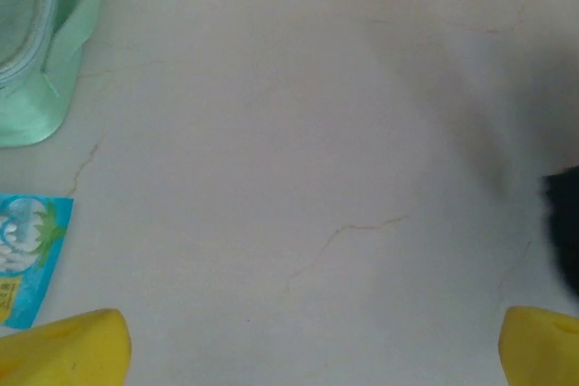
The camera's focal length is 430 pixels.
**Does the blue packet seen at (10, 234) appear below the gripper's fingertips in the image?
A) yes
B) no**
B

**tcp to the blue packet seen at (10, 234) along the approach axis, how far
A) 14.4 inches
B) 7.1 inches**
B

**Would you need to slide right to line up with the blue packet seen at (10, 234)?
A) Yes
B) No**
B

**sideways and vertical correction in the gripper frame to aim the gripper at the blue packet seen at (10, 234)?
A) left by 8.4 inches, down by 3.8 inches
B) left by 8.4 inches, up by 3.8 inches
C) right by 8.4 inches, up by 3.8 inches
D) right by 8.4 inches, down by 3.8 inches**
A

